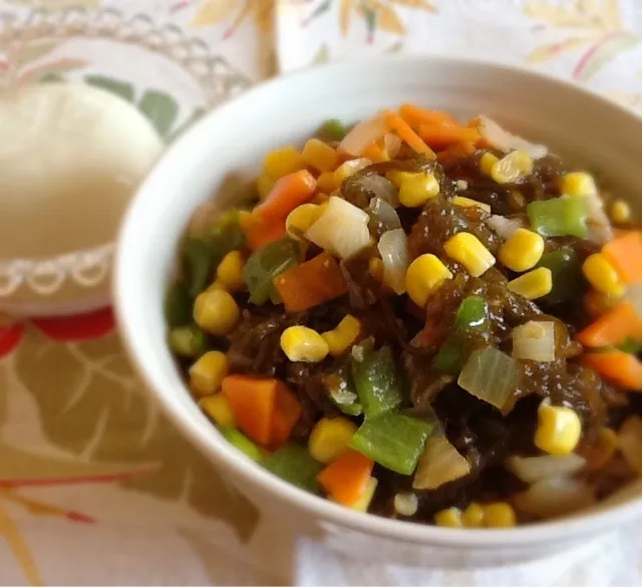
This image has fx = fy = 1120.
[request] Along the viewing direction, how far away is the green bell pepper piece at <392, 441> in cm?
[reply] 19.8 cm, roughly.
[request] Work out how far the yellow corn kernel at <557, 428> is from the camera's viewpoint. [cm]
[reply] 19.6 cm from the camera.
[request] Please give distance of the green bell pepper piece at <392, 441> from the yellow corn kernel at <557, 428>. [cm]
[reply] I'd say 2.9 cm.
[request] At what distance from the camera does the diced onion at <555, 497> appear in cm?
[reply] Around 20.4 cm.
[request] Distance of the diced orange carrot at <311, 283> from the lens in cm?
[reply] Around 21.3 cm.
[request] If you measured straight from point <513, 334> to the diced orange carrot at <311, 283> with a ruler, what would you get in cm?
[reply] It's about 3.9 cm.
